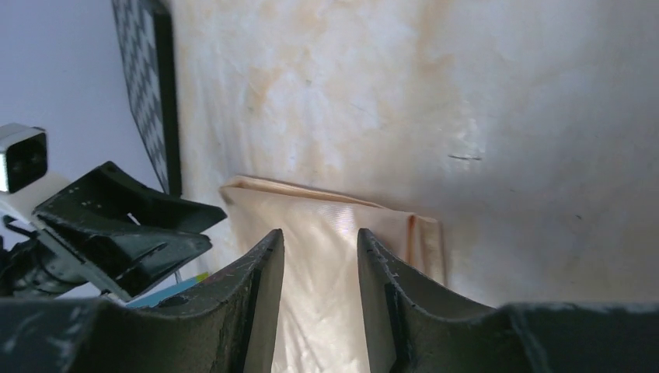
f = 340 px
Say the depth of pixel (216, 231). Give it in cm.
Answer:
43.6
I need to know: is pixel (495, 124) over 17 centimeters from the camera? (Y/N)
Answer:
N
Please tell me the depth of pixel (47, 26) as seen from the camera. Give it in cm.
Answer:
62.1
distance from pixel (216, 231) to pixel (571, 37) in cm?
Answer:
41.9
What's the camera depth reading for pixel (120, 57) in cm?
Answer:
69.9
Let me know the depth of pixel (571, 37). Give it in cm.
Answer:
8.7
